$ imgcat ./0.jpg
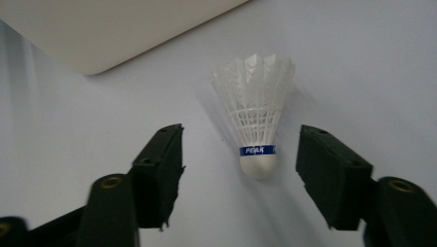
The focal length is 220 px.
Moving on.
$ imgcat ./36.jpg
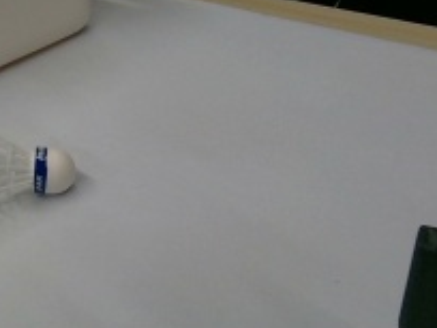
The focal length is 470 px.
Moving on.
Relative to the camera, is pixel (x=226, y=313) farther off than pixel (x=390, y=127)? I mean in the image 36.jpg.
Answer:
Nope.
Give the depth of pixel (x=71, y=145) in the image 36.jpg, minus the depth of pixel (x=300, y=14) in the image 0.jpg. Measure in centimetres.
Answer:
6.1 cm.
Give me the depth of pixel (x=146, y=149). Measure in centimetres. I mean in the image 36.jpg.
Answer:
28.6 cm.
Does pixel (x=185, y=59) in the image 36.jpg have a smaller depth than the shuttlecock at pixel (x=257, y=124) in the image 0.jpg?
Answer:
Nope.
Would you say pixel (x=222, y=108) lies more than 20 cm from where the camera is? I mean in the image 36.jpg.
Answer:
Yep.
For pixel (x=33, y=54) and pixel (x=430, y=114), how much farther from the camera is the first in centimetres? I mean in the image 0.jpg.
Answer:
8.9 cm.
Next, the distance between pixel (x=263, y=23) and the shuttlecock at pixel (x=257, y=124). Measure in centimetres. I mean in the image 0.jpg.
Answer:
13.4 cm.
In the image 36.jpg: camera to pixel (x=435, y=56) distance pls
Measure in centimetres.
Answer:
38.0 cm.
